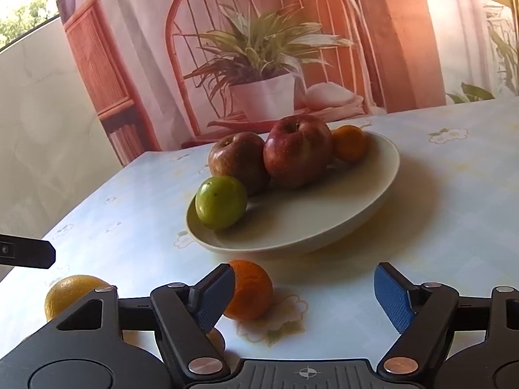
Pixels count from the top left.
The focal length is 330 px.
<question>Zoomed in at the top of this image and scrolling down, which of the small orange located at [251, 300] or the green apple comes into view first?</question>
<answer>the green apple</answer>
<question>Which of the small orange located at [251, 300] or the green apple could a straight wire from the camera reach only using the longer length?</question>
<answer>the green apple</answer>
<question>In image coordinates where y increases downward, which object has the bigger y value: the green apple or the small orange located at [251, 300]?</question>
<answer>the small orange</answer>
